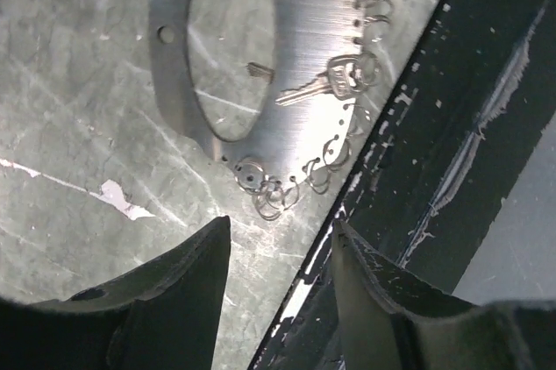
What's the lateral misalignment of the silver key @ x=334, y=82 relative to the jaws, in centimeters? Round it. 3 to the right
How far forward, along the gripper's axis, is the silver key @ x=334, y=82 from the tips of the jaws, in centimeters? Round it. 11
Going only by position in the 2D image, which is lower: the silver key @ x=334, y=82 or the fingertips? the fingertips
